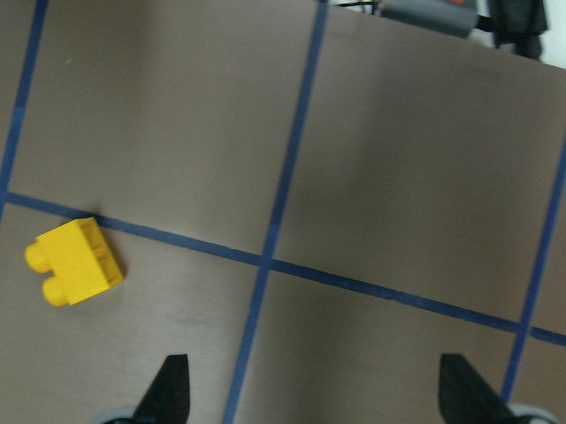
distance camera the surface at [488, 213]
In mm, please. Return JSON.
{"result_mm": 390}
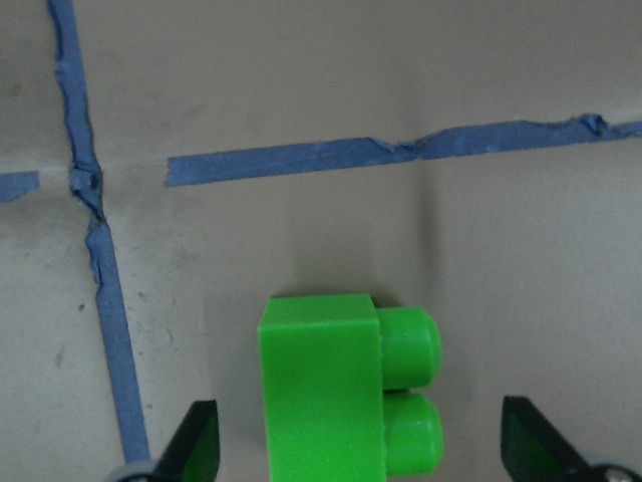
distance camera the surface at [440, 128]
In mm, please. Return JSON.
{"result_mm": 163}
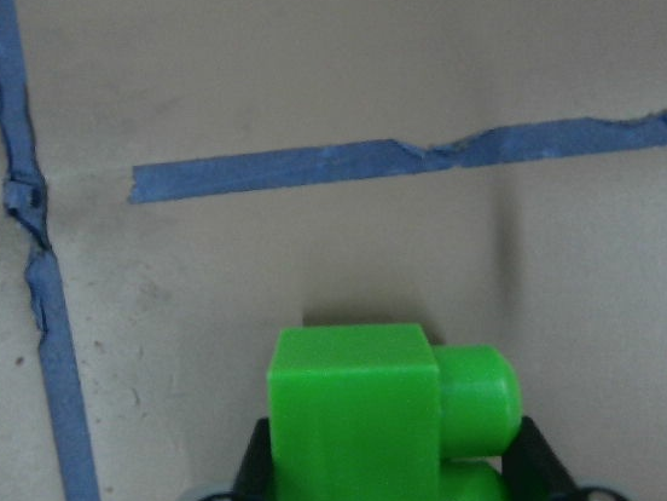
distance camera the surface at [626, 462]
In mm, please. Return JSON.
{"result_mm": 166}
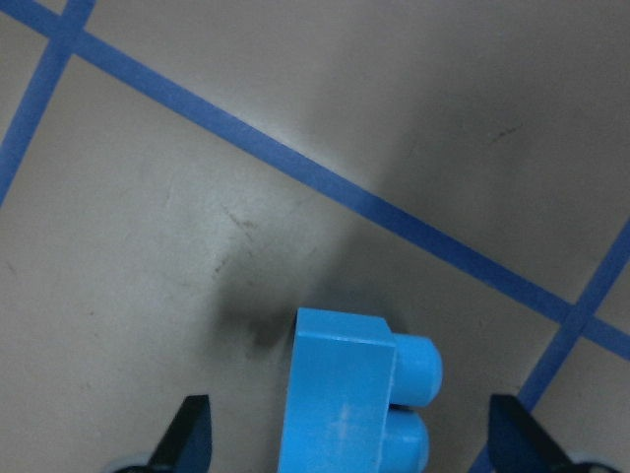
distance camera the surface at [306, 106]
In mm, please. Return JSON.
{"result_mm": 182}
